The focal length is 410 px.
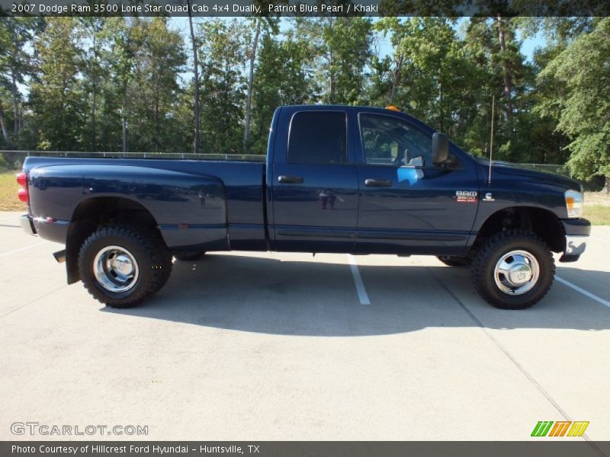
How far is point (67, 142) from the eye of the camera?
37812mm

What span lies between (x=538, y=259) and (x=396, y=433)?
2.98 metres

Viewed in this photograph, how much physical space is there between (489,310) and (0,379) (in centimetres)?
462

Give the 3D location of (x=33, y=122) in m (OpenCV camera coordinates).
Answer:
(-25.73, -10.10, 38.78)

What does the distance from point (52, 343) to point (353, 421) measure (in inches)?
108

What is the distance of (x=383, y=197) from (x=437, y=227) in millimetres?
693

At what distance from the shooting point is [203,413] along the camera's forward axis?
2.68m

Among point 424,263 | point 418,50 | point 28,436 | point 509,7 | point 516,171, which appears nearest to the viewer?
point 28,436

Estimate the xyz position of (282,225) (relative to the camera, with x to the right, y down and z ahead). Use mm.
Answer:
(-248, -29, 4504)

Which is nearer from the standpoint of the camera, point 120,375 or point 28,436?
point 28,436

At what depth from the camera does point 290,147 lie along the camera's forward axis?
177 inches

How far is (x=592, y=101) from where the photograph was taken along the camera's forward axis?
17031mm

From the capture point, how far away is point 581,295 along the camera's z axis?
517cm

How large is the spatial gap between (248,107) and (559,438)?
34177mm

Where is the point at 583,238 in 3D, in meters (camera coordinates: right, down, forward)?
(3.09, 0.11, 4.52)

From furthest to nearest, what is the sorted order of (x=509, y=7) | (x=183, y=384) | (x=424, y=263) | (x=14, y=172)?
(x=509, y=7) → (x=14, y=172) → (x=424, y=263) → (x=183, y=384)

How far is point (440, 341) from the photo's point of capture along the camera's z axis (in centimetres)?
378

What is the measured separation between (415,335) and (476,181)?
181cm

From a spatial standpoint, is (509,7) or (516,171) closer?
(516,171)

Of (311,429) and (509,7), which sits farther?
(509,7)

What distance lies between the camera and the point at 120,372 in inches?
125

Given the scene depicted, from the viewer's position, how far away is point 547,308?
15.5 feet

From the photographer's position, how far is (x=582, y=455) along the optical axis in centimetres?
240
